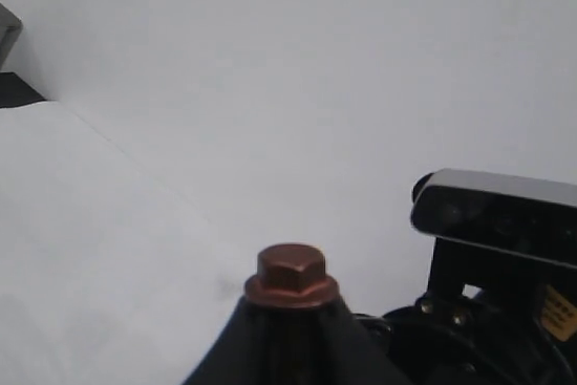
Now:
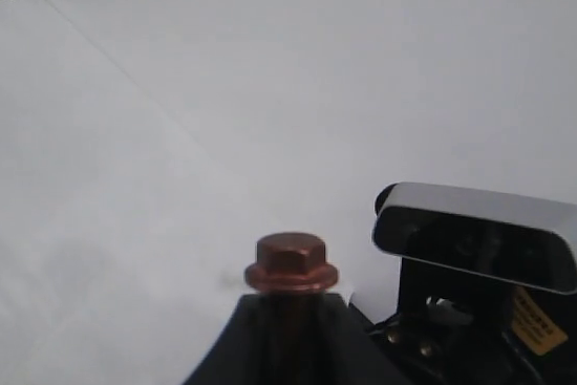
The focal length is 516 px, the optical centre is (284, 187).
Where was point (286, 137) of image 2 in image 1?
[283, 205]
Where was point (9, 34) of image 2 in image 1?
[28, 133]
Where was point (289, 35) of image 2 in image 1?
[275, 111]
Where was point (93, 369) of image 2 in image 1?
out of view
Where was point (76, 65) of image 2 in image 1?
[88, 157]
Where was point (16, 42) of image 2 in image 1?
[33, 140]
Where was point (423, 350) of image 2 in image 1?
moved
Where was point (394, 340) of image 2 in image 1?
moved
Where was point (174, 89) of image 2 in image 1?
[177, 171]
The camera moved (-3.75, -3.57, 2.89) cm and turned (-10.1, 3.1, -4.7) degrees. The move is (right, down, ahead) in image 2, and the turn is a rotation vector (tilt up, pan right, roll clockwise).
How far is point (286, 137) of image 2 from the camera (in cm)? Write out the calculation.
Match in image 1: (283, 205)
Lens distortion: small
With the camera's turn undone = (283, 205) rotated by (10.1, -3.1, 4.7) degrees = (257, 112)
Parallax in x = 257 − 286 = -29 px
Pixels from centre = 257 − 284 = -27 px
Depth = (focal length × move right − pixels from centre × move ahead) ÷ parallax = (516 × (-3.75) − (-27) × 2.89) ÷ (-29) = (-1935 − (-78.03)) ÷ (-29) = -1856.97 ÷ (-29) = 64.0 cm
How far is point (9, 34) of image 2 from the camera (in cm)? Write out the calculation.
Match in image 1: (28, 133)
Lens distortion: small
With the camera's turn undone = (28, 133) rotated by (10.1, -3.1, 4.7) degrees = (-9, 11)
Parallax in y = 11 − 34 = -23 px
Pixels from centre = 11 − 187 = -176 px
Depth = (focal length × move down − pixels from centre × move ahead) ÷ parallax = (516 × (-3.57) − (-176) × 2.89) ÷ (-23) = (-1842.12 − (-508.64)) ÷ (-23) = -1333.48 ÷ (-23) = 58.0 cm
